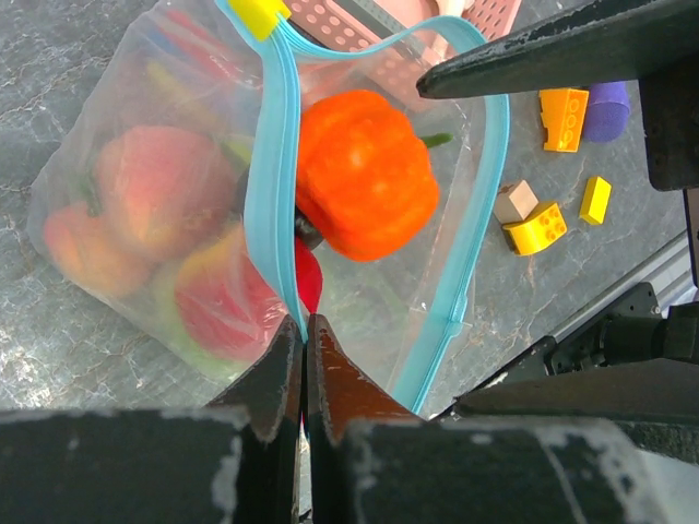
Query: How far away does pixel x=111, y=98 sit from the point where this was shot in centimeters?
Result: 32.3 centimeters.
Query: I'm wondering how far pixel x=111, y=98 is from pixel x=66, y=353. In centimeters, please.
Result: 18.1 centimeters.
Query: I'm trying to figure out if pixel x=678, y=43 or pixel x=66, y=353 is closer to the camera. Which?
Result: Pixel x=678, y=43.
